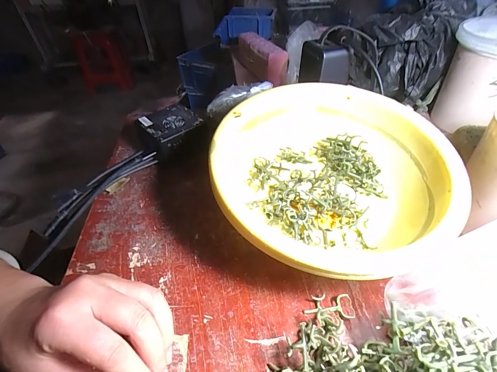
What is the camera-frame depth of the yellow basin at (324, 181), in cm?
28.8
